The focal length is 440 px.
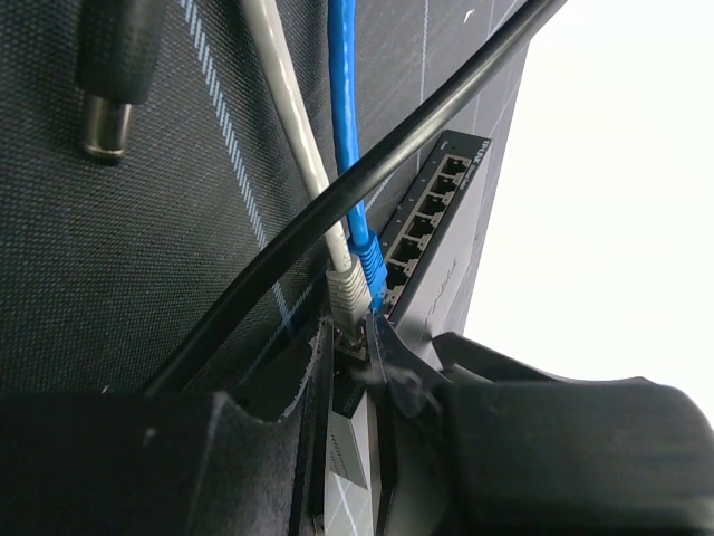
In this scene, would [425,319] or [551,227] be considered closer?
[425,319]

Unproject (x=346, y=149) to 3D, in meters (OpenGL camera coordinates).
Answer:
(-0.003, 0.033, -0.118)

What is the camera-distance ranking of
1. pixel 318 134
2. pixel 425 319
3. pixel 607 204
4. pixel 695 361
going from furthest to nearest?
pixel 695 361 → pixel 607 204 → pixel 425 319 → pixel 318 134

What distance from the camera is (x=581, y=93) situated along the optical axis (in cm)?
43.5

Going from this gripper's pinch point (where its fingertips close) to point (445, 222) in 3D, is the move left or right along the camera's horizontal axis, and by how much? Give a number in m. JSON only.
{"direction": "right", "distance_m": 0.041}

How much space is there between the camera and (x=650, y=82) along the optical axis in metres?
0.402

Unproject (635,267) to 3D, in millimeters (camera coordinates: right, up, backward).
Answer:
(351, 4, -550)

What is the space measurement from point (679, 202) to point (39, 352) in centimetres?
57.2

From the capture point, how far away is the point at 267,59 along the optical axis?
8.2cm

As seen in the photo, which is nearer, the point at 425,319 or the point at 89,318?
the point at 89,318

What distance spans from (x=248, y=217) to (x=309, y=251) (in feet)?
0.115

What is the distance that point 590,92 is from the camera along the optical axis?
0.431m

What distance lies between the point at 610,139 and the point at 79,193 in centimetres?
51.2

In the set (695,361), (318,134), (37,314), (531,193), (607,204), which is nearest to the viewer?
(37,314)

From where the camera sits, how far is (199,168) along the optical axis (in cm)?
8.1

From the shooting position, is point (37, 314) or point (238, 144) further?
point (238, 144)

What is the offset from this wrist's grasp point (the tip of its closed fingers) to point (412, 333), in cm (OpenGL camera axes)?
(2.6, -0.9, -3.8)

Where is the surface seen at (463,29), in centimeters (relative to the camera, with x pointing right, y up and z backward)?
(5.0, 11.5, -20.8)

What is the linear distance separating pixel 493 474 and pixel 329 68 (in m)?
0.101

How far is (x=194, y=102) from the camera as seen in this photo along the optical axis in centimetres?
7.5

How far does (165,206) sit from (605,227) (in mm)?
564

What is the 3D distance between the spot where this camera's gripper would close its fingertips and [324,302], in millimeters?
12

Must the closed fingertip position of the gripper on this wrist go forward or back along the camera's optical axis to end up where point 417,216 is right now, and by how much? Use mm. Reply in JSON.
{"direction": "forward", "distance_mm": 39}

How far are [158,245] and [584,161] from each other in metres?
0.510

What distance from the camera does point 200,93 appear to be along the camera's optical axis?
7.6 centimetres

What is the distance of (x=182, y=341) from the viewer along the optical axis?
0.301ft

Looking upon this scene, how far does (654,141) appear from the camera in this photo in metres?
0.437
